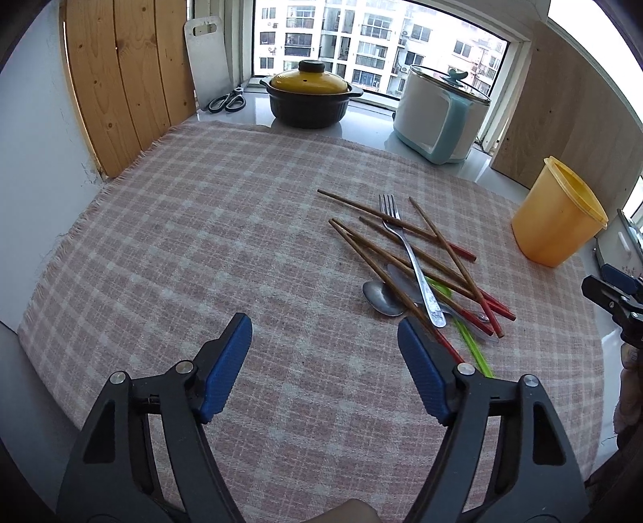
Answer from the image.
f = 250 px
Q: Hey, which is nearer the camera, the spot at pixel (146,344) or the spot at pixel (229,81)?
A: The spot at pixel (146,344)
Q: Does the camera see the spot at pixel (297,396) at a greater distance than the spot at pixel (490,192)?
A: No
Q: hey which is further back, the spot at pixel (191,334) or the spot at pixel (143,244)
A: The spot at pixel (143,244)
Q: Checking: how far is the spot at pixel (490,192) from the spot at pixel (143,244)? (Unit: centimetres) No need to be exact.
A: 56 cm
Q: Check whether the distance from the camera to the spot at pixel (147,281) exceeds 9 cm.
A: Yes
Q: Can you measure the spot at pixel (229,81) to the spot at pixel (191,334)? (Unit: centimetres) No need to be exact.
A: 62 cm
